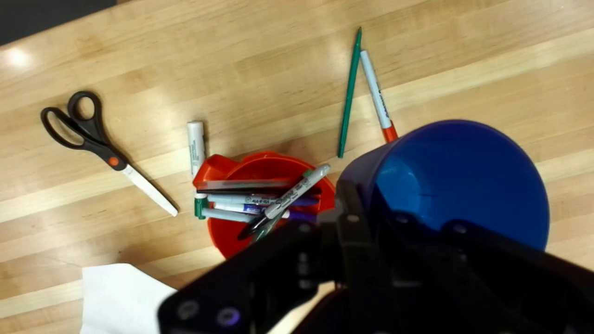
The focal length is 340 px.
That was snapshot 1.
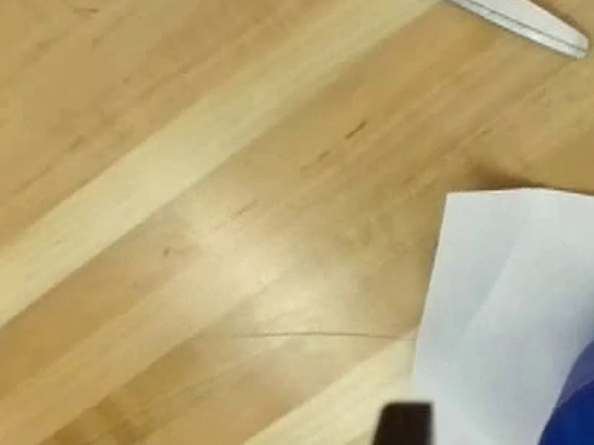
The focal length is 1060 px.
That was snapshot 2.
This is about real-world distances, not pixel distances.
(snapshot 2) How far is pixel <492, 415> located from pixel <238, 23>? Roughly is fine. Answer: 19cm.
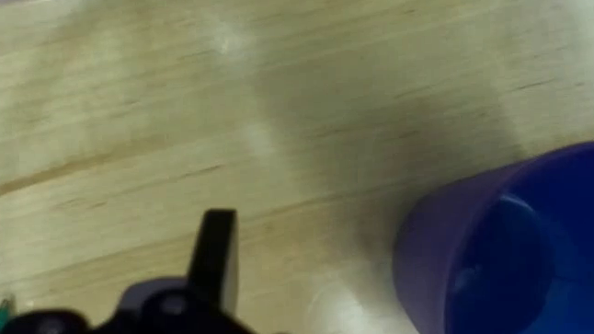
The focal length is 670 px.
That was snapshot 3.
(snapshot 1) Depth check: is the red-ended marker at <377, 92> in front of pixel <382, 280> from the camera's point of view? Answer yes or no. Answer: No.
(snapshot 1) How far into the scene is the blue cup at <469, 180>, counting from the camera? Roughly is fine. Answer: 19cm.
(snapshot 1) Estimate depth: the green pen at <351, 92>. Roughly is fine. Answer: 39cm.
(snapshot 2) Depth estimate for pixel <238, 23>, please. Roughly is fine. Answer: 46cm.
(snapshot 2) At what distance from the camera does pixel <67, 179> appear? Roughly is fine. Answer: 50cm.
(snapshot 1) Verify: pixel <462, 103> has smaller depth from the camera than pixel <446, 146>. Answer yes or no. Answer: No.
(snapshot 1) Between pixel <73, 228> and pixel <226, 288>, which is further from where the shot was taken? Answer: Pixel <73, 228>.
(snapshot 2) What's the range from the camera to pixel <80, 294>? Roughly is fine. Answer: 51cm.
